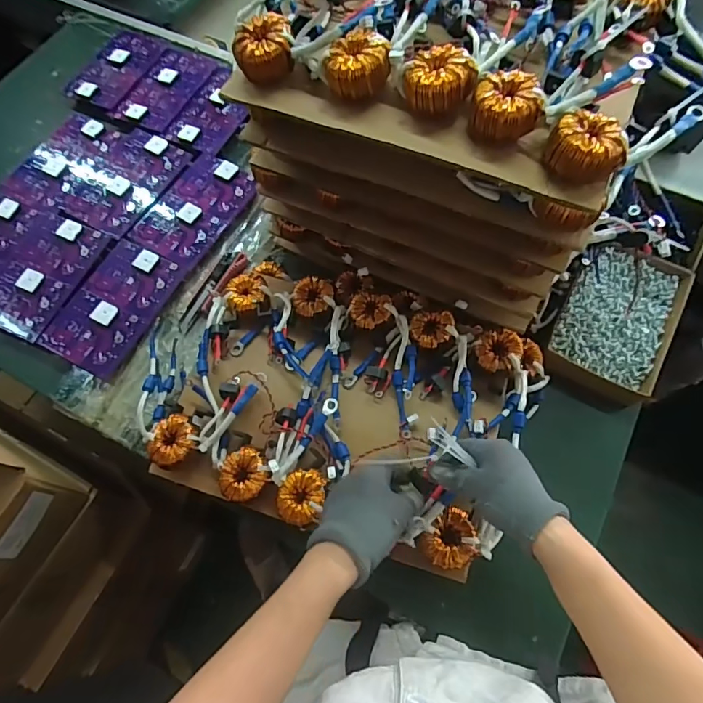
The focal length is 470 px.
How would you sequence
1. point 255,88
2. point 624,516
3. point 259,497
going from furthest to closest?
1. point 624,516
2. point 259,497
3. point 255,88

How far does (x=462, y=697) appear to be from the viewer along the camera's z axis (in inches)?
12.93

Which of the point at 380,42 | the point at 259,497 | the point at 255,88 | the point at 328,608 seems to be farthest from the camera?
the point at 259,497

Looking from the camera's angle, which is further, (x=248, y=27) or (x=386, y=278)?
(x=386, y=278)

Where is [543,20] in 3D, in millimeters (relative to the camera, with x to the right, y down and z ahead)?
(196, -337, 476)

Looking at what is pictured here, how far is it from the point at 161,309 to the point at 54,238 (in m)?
0.23

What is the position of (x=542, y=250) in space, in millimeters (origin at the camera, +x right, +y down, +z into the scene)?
(207, -110, 507)

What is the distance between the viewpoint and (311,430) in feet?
1.82

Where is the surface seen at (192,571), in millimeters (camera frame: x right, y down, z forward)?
(-401, 552, 1176)

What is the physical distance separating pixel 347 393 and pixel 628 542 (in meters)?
1.29

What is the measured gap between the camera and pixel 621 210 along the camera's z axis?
0.53 meters

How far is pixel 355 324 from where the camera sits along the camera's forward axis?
0.61m

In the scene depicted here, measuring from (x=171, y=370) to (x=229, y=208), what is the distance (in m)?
0.28

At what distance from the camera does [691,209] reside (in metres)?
0.70

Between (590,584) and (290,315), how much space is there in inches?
17.57

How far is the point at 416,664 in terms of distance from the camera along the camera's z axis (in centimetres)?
35.4

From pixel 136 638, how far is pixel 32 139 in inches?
42.69

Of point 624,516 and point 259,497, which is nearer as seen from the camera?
point 259,497

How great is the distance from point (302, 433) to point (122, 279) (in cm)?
38.1

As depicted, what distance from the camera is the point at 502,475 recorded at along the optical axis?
1.364 ft

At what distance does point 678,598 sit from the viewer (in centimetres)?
132.6

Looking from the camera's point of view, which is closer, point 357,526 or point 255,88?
point 357,526

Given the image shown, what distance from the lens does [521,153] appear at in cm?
44.1
